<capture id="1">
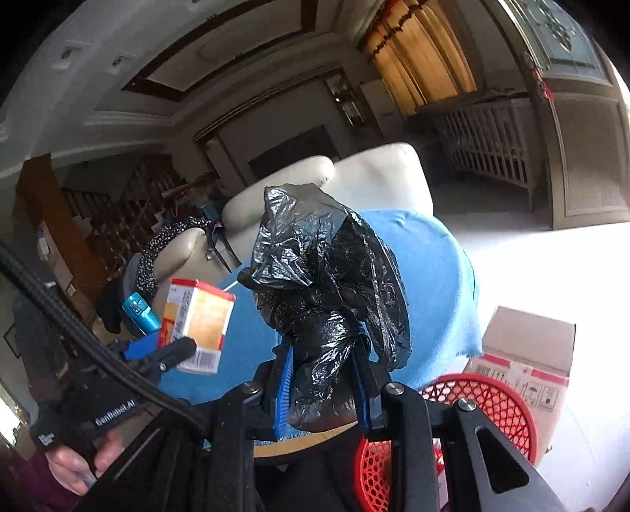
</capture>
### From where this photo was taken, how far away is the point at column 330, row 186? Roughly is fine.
~0.92 meters

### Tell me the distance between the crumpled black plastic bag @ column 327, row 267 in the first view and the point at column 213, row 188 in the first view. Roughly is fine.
~4.56 meters

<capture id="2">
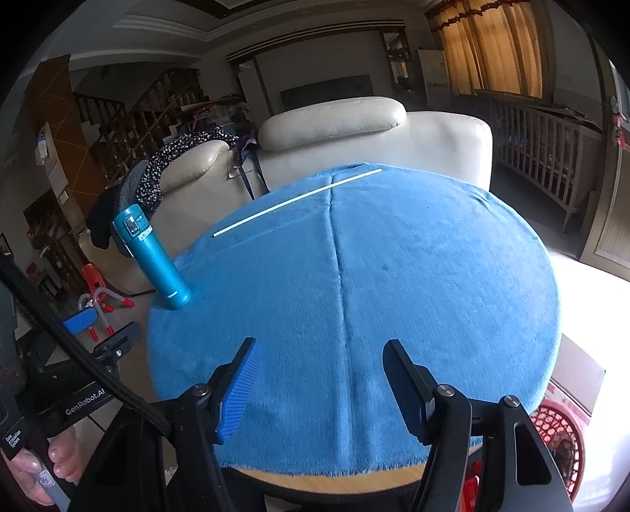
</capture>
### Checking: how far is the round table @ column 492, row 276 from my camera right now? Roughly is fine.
~0.31 meters

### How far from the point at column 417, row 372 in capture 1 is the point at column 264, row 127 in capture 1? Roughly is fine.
~5.07 meters

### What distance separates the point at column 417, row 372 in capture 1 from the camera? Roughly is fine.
~0.27 meters

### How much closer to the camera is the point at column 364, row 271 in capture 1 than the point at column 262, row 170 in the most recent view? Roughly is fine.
0.71 meters

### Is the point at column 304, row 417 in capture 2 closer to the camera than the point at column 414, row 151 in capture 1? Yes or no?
yes

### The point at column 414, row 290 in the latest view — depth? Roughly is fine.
~0.33 meters

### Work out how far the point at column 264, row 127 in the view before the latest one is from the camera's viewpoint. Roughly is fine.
~4.08 meters

